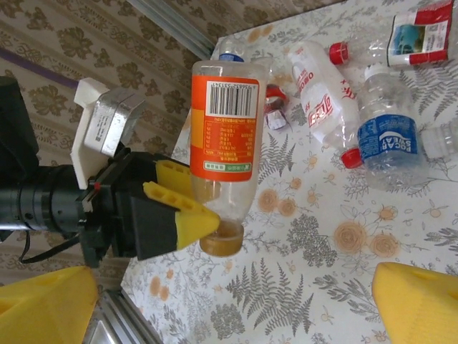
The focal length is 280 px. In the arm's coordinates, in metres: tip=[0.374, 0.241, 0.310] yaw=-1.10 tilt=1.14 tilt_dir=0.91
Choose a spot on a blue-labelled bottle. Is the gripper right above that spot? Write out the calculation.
Blue-labelled bottle: at (390, 146)
Spot straight below the gripper: (428, 310)
Offset right in the picture ≈ 0.027 m (measured parallel to the ground, though from here the point appears left of the landing spot)
Offset up in the picture ≈ 0.153 m
Picture right, in the arm's axes = (cos(yaw), sin(yaw)) = (cos(-1.10), sin(-1.10)) = (0.454, -0.891)
Picture up, in the arm's axes = (-sin(yaw), cos(yaw)) = (0.891, 0.454)
Move = offset right * picture right + offset up * picture up = 0.027 * (0.454, -0.891) + 0.153 * (0.891, 0.454) = (0.149, 0.045) m
Target = tip + move = (0.374, 0.241) + (0.149, 0.045) = (0.523, 0.286) m
Length of the move = sqrt(0.149^2 + 0.045^2) = 0.156 m
Lined up (within 0.02 m)? 0.156 >= 0.02, so no
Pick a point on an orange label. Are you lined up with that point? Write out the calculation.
Orange label: at (223, 100)
Spot straight below the gripper: (428, 310)
Offset right in the picture ≈ -0.033 m
Offset up in the picture ≈ 0.123 m
Picture right, in the arm's axes = (cos(yaw), sin(yaw)) = (cos(-1.10), sin(-1.10)) = (0.454, -0.891)
Picture up, in the arm's axes = (-sin(yaw), cos(yaw)) = (0.891, 0.454)
Move = offset right * picture right + offset up * picture up = -0.033 * (0.454, -0.891) + 0.123 * (0.891, 0.454) = (0.095, 0.085) m
Target = tip + move = (0.374, 0.241) + (0.095, 0.085) = (0.469, 0.326) m
Length of the move = sqrt(0.095^2 + 0.085^2) = 0.127 m
Lined up (within 0.02 m)? 0.127 >= 0.02, so no
